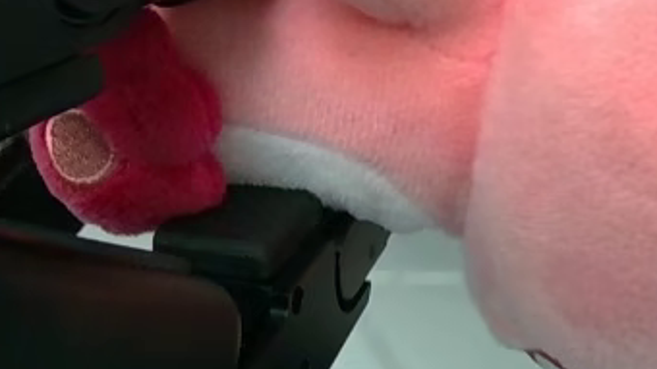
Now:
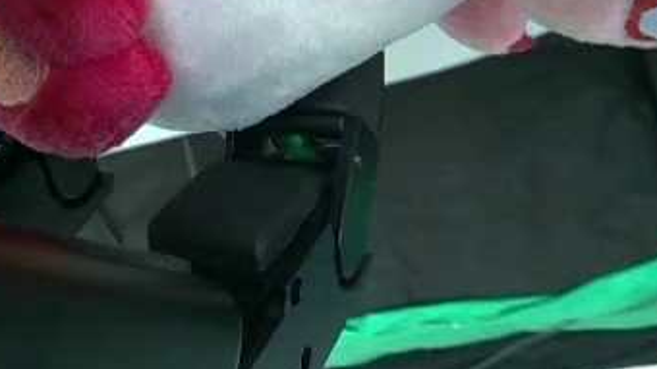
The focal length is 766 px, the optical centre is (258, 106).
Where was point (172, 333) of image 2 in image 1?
on the gripper
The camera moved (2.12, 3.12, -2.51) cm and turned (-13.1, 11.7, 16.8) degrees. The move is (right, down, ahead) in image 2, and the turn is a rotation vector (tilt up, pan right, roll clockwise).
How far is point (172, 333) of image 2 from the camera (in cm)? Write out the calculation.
Same point in image 1: it moves with the camera, so can't triangulate
Depth by eye: about 7.9 cm
